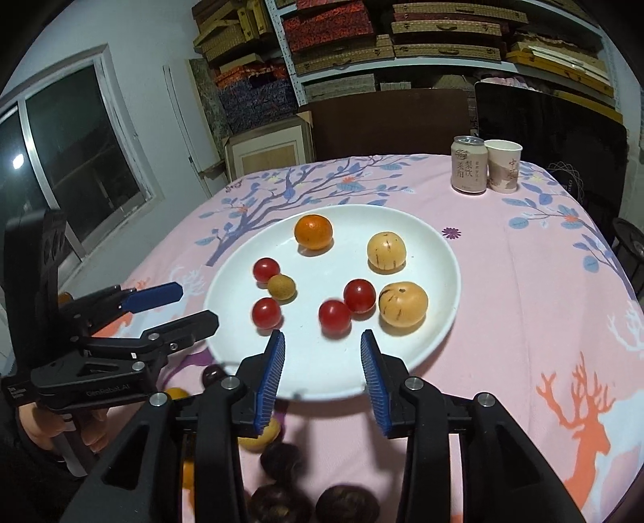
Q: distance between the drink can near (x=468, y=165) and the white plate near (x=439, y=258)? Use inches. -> 8.5
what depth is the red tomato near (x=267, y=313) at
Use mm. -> 218
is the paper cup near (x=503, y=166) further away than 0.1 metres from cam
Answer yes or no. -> Yes.
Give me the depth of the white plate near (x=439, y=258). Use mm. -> 230
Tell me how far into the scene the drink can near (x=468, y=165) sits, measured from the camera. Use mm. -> 320
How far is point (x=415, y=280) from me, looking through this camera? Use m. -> 0.240
